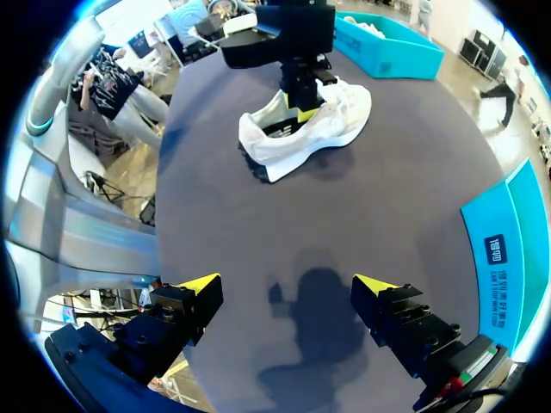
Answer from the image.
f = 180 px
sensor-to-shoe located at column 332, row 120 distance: 26cm
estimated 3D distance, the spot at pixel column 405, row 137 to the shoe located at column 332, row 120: 19cm
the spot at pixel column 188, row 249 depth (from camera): 31cm
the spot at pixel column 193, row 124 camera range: 41cm
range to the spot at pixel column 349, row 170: 31cm
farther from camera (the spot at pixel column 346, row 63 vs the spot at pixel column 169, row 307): The spot at pixel column 346, row 63
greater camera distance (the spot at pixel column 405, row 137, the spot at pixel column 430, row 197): The spot at pixel column 405, row 137
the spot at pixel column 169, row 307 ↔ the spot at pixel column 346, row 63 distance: 66cm
